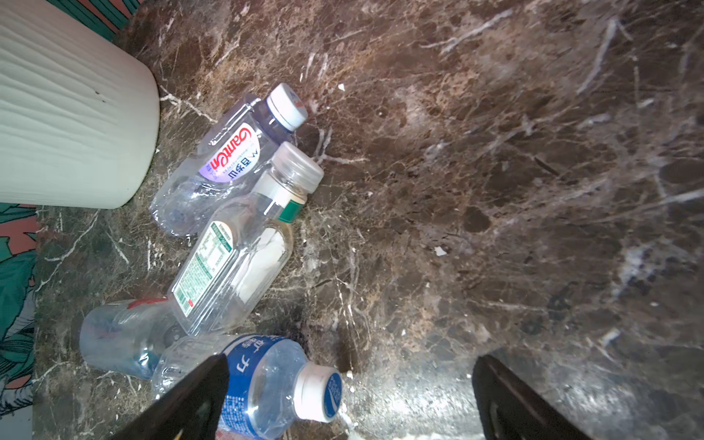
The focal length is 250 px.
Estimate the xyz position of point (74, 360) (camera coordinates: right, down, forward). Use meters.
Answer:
(-0.459, 0.206, 0.410)

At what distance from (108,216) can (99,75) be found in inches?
8.05

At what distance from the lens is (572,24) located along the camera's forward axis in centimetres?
15.1

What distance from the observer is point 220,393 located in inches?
3.55

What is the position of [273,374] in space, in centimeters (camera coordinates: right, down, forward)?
(-5.3, 9.5, 17.1)

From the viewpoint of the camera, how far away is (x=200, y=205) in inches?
9.16

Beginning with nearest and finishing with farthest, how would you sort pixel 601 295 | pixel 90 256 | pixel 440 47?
pixel 601 295
pixel 440 47
pixel 90 256

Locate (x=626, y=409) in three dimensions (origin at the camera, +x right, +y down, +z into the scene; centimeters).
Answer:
(14.5, 8.9, 12.8)

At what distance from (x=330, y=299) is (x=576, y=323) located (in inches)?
6.33

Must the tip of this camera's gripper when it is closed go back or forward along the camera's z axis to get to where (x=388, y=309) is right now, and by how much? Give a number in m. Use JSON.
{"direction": "forward", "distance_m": 0.093}

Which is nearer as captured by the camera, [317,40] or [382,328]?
[382,328]

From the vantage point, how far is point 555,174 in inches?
5.87

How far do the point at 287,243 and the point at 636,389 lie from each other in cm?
23.2

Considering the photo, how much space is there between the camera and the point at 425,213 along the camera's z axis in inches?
7.11

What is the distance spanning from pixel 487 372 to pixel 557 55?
0.18 metres

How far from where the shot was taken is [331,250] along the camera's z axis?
21.2 cm

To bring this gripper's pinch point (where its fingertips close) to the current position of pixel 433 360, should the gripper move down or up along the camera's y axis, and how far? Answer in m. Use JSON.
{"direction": "down", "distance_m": 0.035}

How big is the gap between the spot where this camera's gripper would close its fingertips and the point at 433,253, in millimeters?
107

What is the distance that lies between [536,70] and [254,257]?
0.23 metres

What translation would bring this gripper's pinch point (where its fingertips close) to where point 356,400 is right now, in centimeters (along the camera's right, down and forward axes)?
(0.7, 7.5, 9.8)

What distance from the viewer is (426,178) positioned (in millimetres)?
182

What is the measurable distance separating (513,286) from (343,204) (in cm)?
13.3

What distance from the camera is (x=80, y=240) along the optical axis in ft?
1.42

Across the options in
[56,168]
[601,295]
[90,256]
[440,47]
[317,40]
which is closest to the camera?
[601,295]

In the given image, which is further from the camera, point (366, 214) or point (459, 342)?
point (366, 214)

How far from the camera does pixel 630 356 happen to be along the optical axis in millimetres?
129
